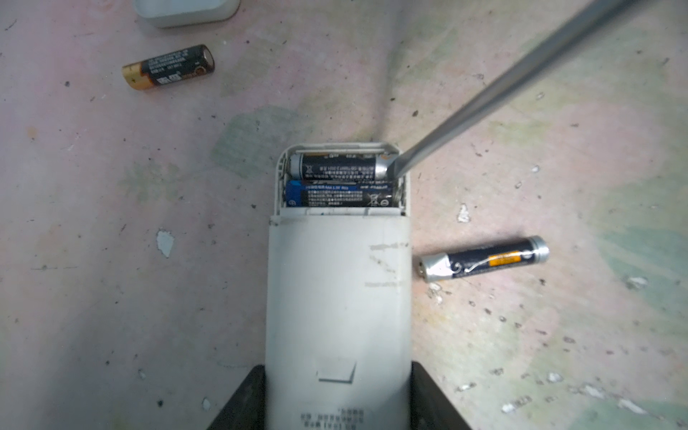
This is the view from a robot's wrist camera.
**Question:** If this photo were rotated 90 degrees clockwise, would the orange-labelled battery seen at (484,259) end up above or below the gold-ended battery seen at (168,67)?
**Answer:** Below.

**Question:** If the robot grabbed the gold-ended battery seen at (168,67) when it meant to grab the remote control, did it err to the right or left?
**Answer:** Left.

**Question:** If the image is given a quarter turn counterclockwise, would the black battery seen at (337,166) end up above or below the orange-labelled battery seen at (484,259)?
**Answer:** Below.

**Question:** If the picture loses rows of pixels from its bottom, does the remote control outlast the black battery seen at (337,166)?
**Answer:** No.

